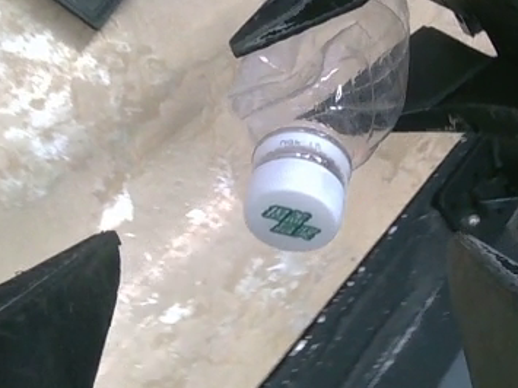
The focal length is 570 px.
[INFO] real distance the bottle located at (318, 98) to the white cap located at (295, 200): 3.7 cm
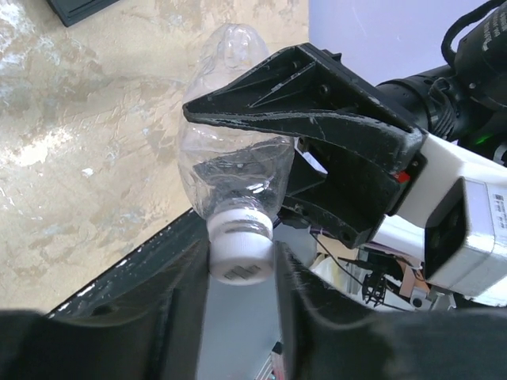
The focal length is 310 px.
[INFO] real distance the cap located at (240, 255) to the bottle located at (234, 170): 4.8 cm
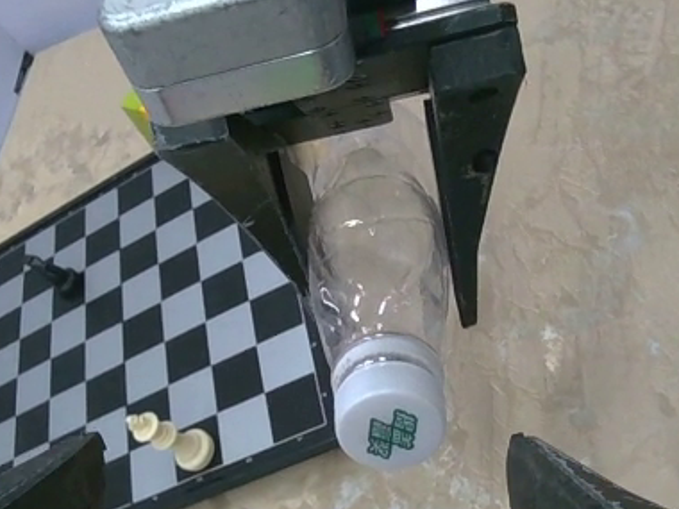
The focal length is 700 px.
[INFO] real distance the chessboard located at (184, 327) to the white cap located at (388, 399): 32.9 cm
